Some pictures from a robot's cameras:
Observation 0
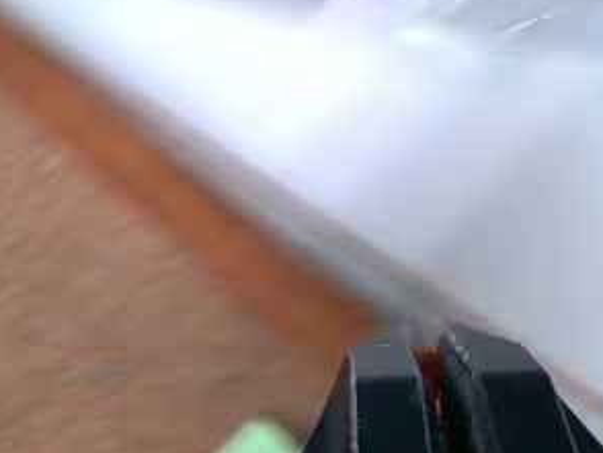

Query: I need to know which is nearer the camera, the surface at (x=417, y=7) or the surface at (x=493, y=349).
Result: The surface at (x=493, y=349)
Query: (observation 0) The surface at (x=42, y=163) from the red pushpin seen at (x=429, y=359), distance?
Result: Approximately 14.5 cm
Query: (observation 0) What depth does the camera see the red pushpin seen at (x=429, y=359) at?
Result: Approximately 8.5 cm
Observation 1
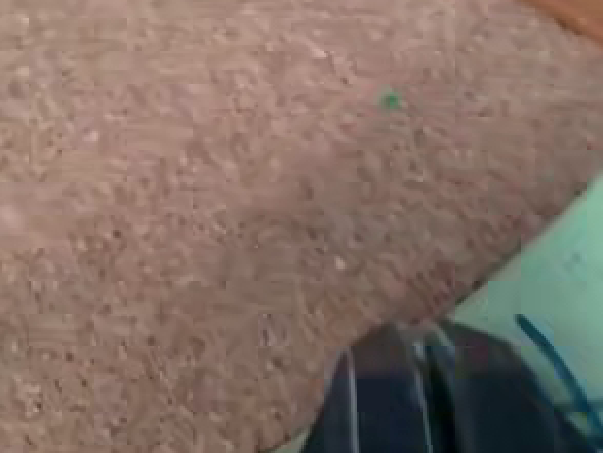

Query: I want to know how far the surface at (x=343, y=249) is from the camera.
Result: Approximately 11.3 cm
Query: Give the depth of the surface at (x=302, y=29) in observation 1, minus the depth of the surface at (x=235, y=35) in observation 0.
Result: -10.4 cm
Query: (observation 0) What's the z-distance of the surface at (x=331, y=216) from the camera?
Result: Approximately 20.0 cm
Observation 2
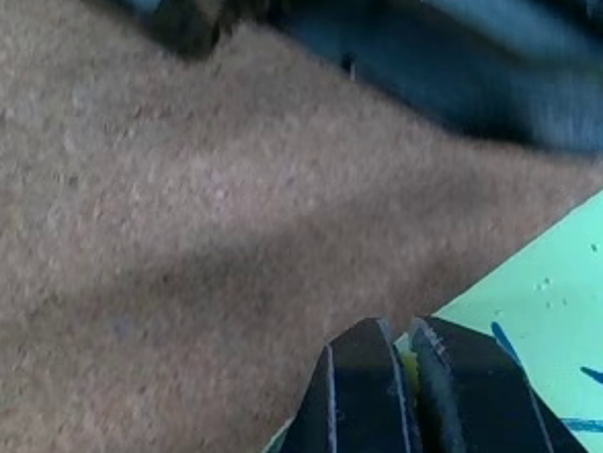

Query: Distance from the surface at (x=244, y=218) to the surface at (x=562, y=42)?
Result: Approximately 11.9 cm
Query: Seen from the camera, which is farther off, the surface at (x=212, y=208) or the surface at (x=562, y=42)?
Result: The surface at (x=212, y=208)
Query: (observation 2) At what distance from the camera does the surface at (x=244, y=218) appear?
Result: Approximately 20.3 cm
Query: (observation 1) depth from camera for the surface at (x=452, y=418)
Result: Approximately 7.4 cm
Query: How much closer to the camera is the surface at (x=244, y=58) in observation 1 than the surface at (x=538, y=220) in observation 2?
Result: 8.9 cm
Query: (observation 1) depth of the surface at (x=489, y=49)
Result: Approximately 13.4 cm
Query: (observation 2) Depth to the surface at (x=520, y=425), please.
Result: Approximately 7.0 cm
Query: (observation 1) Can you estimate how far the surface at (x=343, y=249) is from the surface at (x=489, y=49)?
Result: Approximately 4.5 cm
